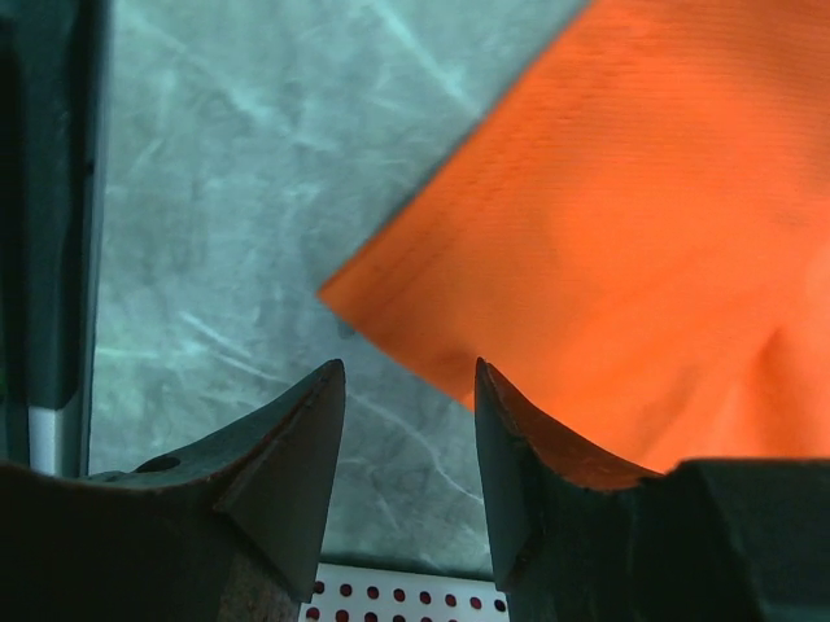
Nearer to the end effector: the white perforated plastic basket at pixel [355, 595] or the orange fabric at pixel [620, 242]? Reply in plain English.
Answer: The orange fabric, it's closer.
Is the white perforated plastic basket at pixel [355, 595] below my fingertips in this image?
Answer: Yes.
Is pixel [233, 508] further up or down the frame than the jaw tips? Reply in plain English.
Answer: Pixel [233, 508] is further down in the frame.
